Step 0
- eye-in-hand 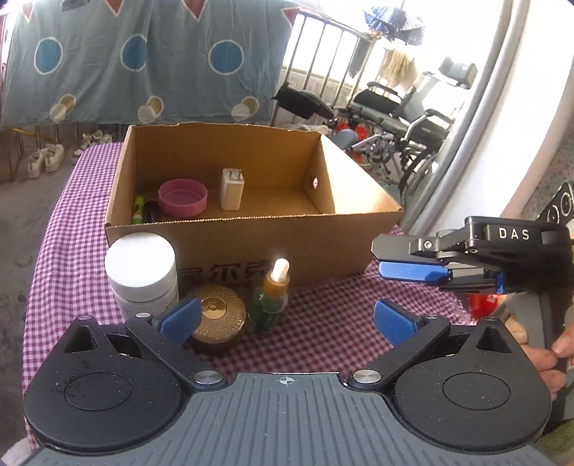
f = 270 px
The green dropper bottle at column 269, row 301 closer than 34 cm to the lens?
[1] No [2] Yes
[2] Yes
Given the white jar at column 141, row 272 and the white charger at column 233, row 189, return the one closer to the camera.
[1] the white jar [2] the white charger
[1] the white jar
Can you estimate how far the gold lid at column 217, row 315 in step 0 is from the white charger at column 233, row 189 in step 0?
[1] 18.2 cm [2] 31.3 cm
[1] 18.2 cm
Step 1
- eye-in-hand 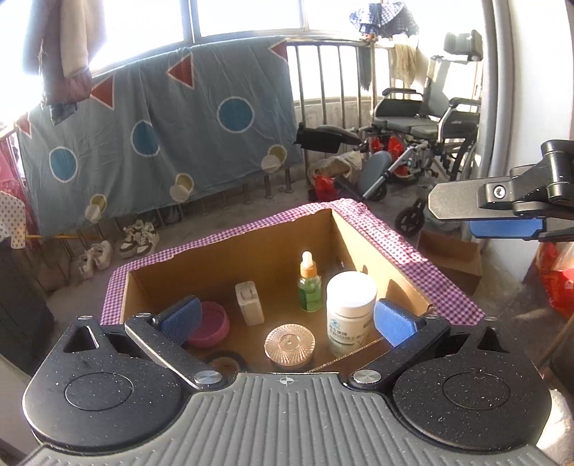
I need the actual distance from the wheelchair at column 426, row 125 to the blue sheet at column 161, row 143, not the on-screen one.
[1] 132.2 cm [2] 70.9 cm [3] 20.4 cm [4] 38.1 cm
[1] 132.2 cm
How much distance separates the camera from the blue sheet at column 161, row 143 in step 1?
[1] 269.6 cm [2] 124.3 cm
[2] 124.3 cm
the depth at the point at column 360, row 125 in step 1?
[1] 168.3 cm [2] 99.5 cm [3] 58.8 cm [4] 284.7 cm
[1] 168.3 cm
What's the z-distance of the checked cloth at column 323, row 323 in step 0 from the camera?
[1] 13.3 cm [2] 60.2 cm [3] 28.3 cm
[3] 28.3 cm
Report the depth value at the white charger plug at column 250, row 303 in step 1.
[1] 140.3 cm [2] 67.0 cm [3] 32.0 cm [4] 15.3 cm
[3] 32.0 cm
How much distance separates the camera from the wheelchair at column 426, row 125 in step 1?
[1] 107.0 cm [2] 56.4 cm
[1] 107.0 cm
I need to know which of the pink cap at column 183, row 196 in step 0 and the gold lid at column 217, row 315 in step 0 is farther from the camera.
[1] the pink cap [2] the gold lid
[1] the pink cap
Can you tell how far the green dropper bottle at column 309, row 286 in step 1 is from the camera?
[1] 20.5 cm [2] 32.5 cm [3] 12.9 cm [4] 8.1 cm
[2] 32.5 cm
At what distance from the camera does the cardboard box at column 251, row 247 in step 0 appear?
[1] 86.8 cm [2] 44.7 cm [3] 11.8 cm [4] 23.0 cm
[4] 23.0 cm
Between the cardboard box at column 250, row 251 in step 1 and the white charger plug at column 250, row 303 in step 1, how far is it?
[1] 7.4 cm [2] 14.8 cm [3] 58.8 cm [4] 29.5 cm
[1] 7.4 cm
